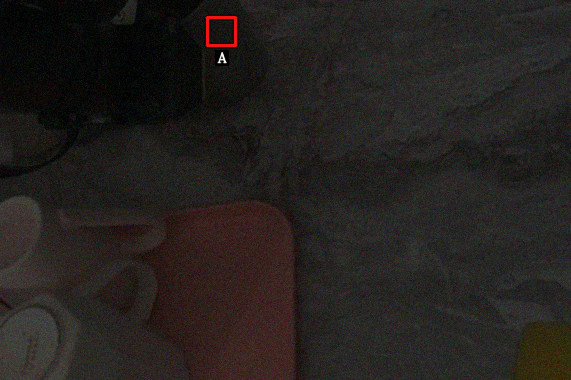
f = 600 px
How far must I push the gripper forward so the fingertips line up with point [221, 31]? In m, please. 0.357
